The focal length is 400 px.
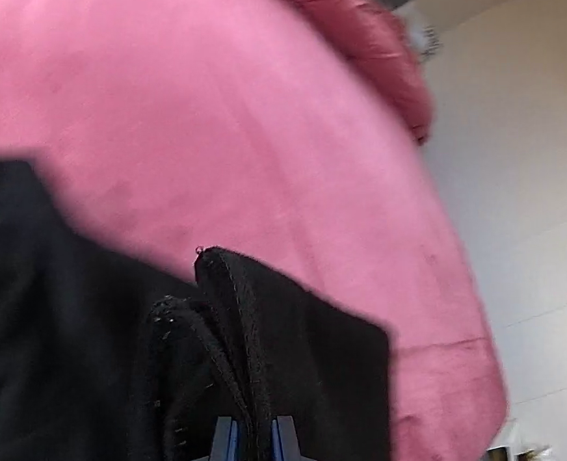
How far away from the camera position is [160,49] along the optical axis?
36.8 centimetres

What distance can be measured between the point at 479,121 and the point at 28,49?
220.7 centimetres

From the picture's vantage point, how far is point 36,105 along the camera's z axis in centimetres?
21.8

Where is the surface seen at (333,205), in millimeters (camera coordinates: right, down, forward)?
(63, -33, 509)

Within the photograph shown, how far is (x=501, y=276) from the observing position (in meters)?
1.734

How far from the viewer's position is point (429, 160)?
209.0 cm

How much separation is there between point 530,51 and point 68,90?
252.0cm

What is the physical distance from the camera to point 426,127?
5.316 feet

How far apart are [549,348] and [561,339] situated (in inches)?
2.89

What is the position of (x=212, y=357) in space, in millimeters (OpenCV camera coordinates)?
(-22, 39, 119)

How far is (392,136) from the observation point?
116.8 centimetres

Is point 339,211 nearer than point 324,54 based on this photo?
Yes

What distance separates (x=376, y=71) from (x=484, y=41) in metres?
1.382

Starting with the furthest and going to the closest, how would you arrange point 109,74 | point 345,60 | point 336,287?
point 345,60, point 336,287, point 109,74

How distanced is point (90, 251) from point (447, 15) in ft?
8.659

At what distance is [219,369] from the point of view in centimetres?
11.6

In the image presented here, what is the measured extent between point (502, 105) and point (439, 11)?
0.710 meters

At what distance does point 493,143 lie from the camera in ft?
6.250

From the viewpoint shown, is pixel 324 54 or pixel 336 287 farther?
pixel 324 54

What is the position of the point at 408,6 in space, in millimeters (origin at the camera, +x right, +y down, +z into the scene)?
(726, -1348, 1998)

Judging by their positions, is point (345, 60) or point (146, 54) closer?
point (146, 54)

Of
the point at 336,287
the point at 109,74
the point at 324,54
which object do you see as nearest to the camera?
the point at 109,74

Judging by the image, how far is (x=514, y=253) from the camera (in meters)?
1.718
